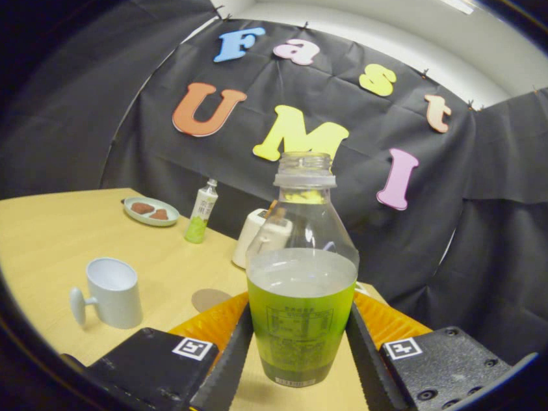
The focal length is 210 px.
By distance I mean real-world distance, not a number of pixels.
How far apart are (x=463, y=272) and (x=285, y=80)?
133.2cm

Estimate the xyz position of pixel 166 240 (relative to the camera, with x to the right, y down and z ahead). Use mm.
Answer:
(-318, 112, 544)

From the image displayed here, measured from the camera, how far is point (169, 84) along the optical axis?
31.17 inches

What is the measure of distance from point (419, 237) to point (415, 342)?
3.272 feet

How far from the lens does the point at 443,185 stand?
0.80m

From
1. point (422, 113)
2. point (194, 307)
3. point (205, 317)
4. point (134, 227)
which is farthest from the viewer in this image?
point (422, 113)

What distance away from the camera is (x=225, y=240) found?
733mm

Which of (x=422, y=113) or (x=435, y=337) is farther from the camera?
(x=422, y=113)

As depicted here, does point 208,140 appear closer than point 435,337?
No

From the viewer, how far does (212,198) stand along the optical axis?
60.1 centimetres

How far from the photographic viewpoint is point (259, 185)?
0.83 m

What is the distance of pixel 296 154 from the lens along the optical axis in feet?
0.34

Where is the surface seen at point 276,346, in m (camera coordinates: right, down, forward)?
(-0.002, 0.096, 0.098)

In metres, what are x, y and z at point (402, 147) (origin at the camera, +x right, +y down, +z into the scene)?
(0.597, -0.320, 0.819)

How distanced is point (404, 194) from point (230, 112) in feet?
2.91

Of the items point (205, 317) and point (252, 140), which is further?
point (252, 140)

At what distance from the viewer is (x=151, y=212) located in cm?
65.5

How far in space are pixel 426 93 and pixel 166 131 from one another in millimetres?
1414

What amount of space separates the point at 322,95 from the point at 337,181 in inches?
18.46

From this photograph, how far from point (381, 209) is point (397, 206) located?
8.3cm

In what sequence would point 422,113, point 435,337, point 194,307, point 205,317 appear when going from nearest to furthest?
point 435,337 < point 205,317 < point 194,307 < point 422,113

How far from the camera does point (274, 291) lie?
0.09m

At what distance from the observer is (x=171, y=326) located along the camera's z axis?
9.73 inches
